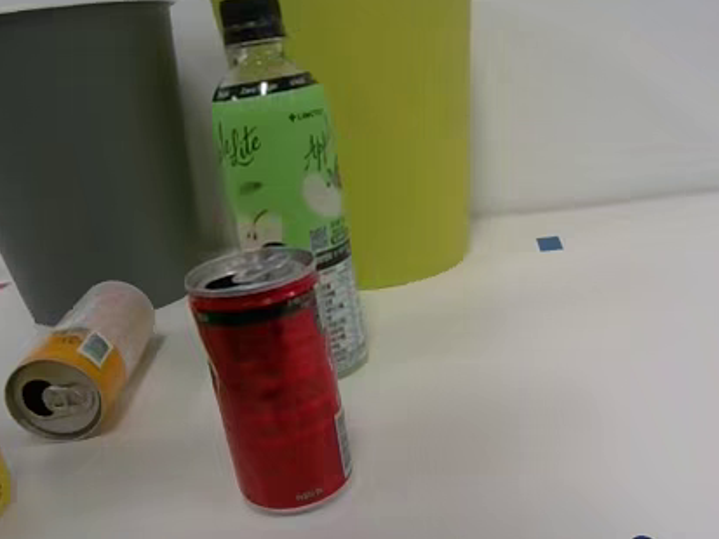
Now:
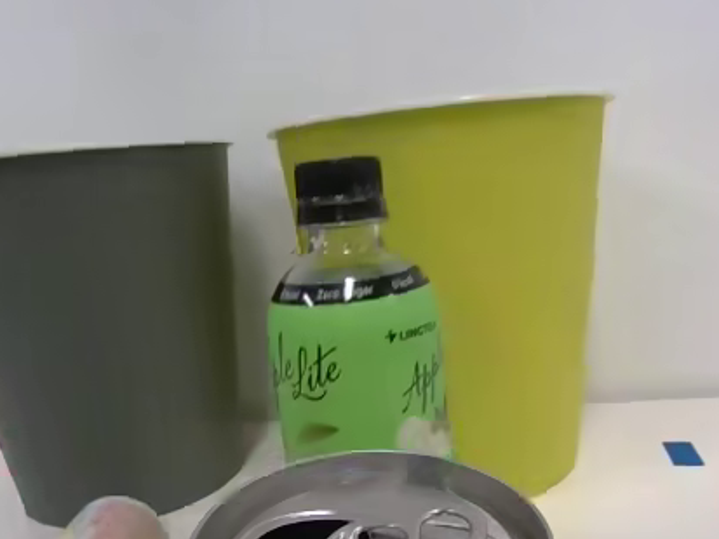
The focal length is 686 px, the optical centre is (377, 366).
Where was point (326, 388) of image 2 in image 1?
[252, 155]
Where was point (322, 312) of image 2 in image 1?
[245, 102]
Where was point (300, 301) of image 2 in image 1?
[230, 99]
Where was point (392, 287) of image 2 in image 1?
[290, 84]
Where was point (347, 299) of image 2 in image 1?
[262, 94]
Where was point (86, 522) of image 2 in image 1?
[90, 297]
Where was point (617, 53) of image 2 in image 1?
out of view
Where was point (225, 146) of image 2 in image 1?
[168, 5]
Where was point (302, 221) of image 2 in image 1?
[227, 43]
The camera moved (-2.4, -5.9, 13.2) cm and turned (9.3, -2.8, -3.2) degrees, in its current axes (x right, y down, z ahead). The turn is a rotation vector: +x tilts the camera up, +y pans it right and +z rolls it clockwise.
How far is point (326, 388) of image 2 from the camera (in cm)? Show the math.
Match in image 1: (252, 155)
Lens distortion: small
Corrected for the turn = (252, 155) rotated by (-9.3, 2.8, 3.2) degrees = (299, 268)
Shift in y = 268 - 388 = -120 px
Pixels from centre = 268 - 366 = -98 px
Depth = (focal length * move down - pixels from centre * move ahead) / shift = (686 * (-5.9) - (-98) * 13.2) / (-120) = (-4047.4 - (-1293.6)) / (-120) = -2753.8 / (-120) = 22.9 cm
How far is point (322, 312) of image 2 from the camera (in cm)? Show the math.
Match in image 1: (245, 102)
Lens distortion: small
Corrected for the turn = (245, 102) rotated by (-9.3, 2.8, 3.2) degrees = (296, 219)
Shift in y = 219 - 312 = -93 px
Pixels from centre = 219 - 366 = -147 px
Depth = (focal length * move down - pixels from centre * move ahead) / shift = (686 * (-5.9) - (-147) * 13.2) / (-93) = (-4047.4 - (-1940.4)) / (-93) = -2107 / (-93) = 22.7 cm
